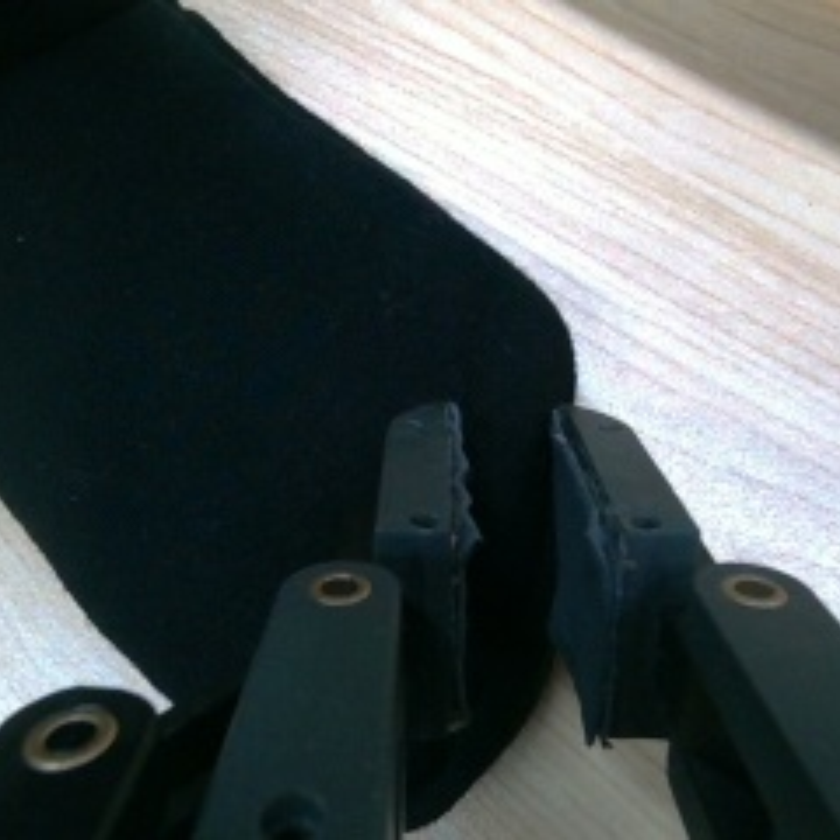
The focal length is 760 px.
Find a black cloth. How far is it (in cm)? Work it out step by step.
Pixel: (159, 292)
Edge pixels: (15, 509), (367, 157)
Span in pixels = √((367 - 15)² + (509 - 157)²) = 498 px
Physical span ≈ 7.9 cm
Depth = focal length · physical span / span in pixels = 760 · 7.9 / 498 = 12.1 cm
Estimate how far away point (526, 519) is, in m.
0.10
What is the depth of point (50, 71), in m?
0.14
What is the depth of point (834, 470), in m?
0.11
